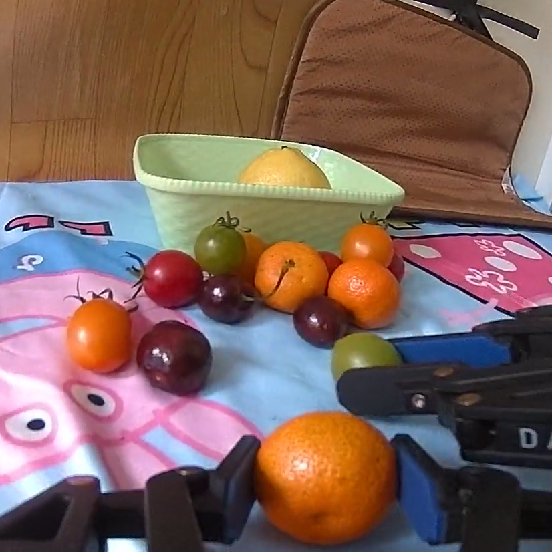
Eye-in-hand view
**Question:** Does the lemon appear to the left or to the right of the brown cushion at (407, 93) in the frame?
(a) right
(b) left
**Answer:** (b)

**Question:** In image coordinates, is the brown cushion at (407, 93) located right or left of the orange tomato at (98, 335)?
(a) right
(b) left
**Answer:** (a)

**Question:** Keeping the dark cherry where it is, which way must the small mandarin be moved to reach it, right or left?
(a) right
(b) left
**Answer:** (b)

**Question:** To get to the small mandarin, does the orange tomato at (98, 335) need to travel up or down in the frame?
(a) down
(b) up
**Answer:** (a)

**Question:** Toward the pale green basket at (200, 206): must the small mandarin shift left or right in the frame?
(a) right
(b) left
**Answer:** (b)

